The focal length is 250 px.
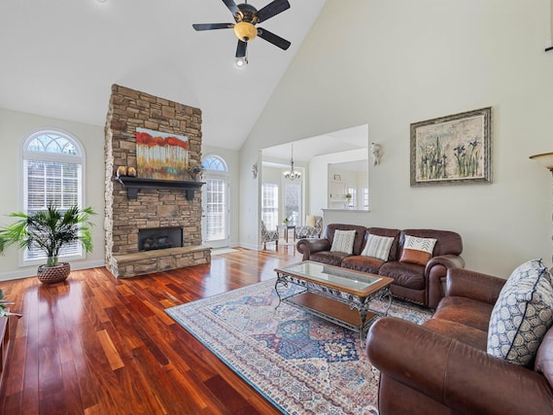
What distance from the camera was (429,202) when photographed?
3.76 m

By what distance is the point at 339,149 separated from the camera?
8364 millimetres

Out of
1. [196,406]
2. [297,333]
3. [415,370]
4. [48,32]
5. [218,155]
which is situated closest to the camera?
[415,370]

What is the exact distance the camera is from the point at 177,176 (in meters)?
5.44

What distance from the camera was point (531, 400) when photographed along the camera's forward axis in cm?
87

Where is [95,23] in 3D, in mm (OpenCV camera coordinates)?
(-2563, -2615, 3736)

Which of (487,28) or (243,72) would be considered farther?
(243,72)

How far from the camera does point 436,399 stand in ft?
3.57

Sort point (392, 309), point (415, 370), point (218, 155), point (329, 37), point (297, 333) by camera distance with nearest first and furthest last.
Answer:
point (415, 370), point (297, 333), point (392, 309), point (329, 37), point (218, 155)

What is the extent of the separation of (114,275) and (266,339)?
3452 mm

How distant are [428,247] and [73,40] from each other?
5.78 m

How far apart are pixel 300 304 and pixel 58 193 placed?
194 inches

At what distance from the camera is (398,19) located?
154 inches

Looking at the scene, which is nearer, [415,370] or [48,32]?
[415,370]

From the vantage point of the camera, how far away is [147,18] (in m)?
3.95

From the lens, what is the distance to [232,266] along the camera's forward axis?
5.08 metres

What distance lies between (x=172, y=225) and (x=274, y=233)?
2.69 meters

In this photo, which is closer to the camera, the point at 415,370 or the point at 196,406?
the point at 415,370

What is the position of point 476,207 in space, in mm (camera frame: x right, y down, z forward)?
(2718, 0, 3340)

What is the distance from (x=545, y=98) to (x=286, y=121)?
4217 mm

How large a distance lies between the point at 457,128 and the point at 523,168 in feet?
3.01

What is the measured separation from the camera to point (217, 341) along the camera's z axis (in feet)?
7.81

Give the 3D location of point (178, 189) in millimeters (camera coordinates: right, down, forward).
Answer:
(-2069, -392, 5494)
